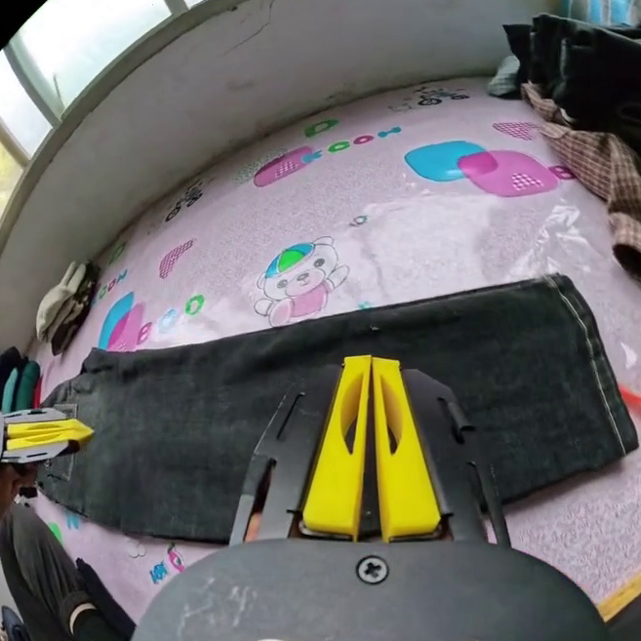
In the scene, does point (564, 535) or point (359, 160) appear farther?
point (359, 160)

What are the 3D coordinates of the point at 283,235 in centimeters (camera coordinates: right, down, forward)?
(-6.9, -15.1, 48.8)

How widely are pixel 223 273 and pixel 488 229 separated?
44.7 centimetres

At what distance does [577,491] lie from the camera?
145mm

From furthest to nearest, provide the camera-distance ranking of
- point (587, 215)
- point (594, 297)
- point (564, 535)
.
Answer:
1. point (587, 215)
2. point (594, 297)
3. point (564, 535)

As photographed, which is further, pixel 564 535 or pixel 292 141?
pixel 292 141

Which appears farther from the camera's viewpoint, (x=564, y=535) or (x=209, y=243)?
(x=209, y=243)

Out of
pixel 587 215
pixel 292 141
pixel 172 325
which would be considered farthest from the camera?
pixel 292 141

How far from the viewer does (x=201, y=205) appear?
0.749m

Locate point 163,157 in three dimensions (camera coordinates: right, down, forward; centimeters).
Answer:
(-61.5, -62.0, 88.2)

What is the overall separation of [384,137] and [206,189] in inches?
21.91

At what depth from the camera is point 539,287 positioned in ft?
0.791

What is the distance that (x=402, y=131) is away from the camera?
1.885 feet

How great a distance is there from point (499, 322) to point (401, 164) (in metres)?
0.398

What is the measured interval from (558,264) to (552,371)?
0.161 metres

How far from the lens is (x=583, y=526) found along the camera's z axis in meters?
0.124

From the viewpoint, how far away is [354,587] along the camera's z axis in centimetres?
3.5

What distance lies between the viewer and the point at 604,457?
0.140 metres

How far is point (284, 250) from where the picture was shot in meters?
0.464

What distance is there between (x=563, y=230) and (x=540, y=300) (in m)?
0.163

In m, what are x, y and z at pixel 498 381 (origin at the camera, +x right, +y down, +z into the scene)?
(0.168, 0.056, 0.221)

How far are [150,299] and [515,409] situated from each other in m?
0.714

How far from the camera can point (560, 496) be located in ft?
0.495
